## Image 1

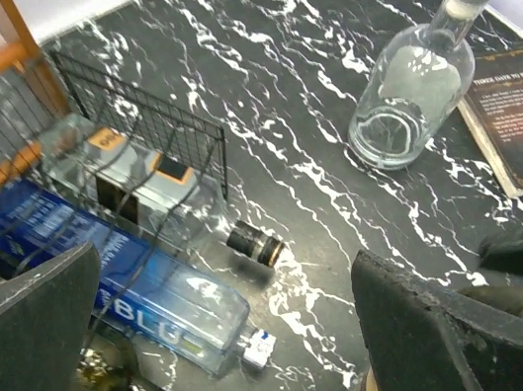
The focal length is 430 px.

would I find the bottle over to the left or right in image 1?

Right

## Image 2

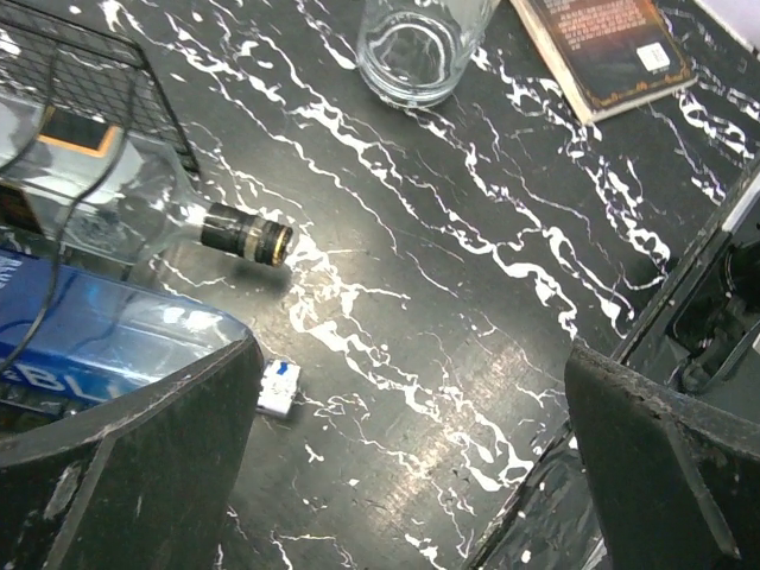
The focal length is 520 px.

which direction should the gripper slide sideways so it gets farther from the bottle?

Right

